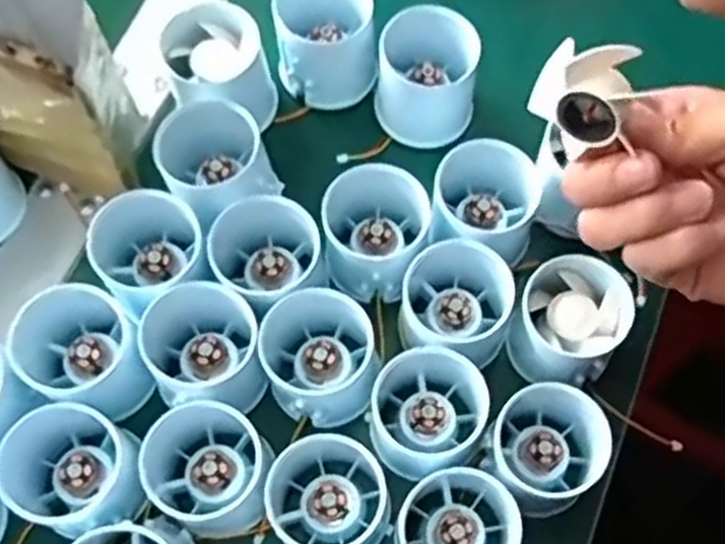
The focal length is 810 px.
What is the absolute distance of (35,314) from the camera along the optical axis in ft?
1.337

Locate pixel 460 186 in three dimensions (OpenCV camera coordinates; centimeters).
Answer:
(5.4, -4.5, 44.2)

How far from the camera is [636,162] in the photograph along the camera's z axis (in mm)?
300

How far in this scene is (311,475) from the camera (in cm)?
38.6

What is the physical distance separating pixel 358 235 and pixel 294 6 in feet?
0.449

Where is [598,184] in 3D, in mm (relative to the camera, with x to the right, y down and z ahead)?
(92, -33, 313)

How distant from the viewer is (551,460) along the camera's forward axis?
1.186ft

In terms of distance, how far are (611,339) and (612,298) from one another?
2.4 cm

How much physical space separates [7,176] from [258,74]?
0.143 m

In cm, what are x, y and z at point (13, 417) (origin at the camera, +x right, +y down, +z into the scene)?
(-16.2, 7.0, 38.9)

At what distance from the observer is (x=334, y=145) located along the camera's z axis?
48.6cm

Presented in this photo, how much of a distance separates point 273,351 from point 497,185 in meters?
0.146

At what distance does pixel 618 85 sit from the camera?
0.293 meters

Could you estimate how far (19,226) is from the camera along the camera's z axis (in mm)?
458

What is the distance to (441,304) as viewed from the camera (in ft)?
1.315

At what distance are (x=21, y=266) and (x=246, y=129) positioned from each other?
14.2 cm

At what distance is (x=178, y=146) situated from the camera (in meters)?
0.440
